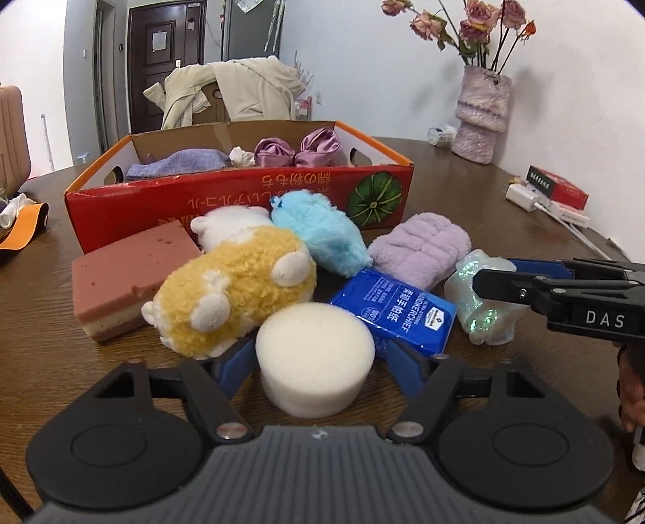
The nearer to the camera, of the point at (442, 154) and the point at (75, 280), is the point at (75, 280).
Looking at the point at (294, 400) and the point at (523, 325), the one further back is the point at (523, 325).
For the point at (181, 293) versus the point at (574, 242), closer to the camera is the point at (181, 293).
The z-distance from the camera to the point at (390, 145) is 0.635 metres.
